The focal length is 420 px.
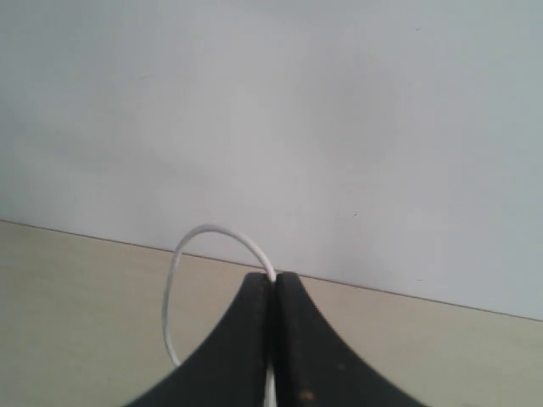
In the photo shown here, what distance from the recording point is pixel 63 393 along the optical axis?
2.009 ft

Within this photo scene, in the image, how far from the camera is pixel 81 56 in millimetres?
510

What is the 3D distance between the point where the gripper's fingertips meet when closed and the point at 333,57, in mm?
334

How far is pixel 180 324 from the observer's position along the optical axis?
0.67 meters

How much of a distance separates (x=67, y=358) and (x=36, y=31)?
1.558ft

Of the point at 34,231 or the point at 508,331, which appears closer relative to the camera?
the point at 508,331

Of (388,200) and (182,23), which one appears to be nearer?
(182,23)

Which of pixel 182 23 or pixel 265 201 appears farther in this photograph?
pixel 265 201

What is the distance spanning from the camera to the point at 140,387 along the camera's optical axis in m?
0.60

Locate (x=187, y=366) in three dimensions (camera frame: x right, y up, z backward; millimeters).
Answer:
(-14, -31, -72)

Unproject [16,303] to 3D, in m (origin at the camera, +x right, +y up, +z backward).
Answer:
(-0.446, -0.206, -0.743)

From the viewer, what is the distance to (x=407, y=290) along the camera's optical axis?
0.63 metres

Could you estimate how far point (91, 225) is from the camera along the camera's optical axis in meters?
0.80

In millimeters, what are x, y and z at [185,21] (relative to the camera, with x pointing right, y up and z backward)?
(-87, 170, -432)

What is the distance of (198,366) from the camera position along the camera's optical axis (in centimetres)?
7.2

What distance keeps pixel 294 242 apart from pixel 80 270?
417mm

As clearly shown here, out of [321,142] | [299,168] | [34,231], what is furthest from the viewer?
[34,231]

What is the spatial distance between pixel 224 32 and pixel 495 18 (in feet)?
0.80

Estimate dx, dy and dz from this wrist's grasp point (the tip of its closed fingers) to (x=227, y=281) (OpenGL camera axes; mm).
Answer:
(-71, -128, -591)

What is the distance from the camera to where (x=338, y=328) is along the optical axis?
24.37 inches

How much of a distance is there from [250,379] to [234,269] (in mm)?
671

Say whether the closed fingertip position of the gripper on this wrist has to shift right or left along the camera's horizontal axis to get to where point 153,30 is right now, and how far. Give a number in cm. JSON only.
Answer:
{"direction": "left", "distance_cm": 12.4}

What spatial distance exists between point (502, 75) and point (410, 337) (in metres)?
0.38

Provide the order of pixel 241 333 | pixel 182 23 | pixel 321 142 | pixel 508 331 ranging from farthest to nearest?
pixel 508 331 → pixel 321 142 → pixel 182 23 → pixel 241 333

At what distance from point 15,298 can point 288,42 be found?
0.67 m

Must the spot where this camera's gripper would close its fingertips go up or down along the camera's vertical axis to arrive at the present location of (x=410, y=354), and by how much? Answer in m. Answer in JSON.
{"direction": "down", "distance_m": 0.198}

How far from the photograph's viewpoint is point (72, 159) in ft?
2.19
